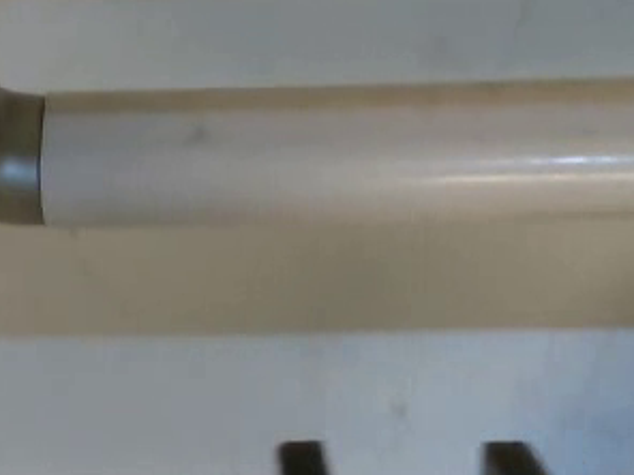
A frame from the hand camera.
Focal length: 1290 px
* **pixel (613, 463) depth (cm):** 28
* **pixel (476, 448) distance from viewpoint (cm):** 28
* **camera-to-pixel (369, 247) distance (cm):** 29
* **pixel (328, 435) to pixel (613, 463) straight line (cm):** 6
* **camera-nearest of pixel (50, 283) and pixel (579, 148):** pixel (579, 148)
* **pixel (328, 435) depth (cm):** 28
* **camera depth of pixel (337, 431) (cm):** 28
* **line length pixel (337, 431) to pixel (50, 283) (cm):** 7
